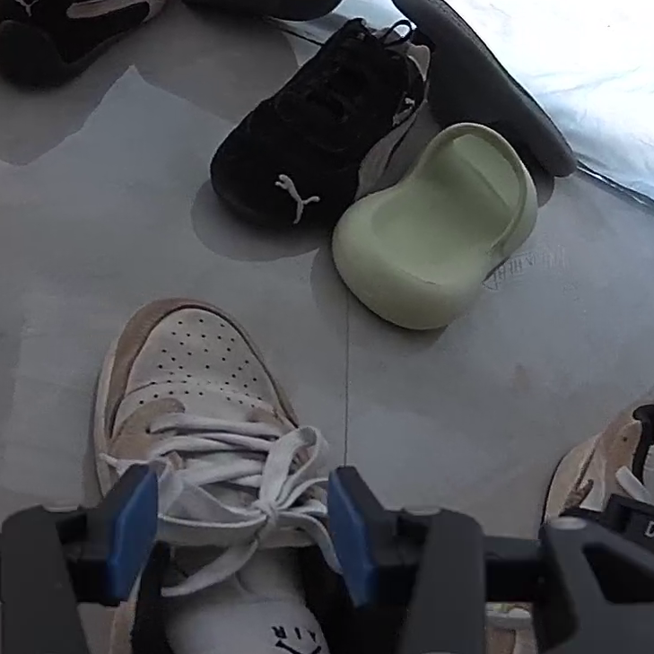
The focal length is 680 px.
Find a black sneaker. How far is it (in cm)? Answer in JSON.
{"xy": [317, 143], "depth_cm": 41.7}
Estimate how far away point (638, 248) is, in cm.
64.9
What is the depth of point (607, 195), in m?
0.700
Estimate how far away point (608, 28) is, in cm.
58.9
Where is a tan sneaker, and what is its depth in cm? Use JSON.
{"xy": [187, 398], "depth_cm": 25.7}
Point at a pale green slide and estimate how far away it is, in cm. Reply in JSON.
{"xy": [416, 248], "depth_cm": 42.0}
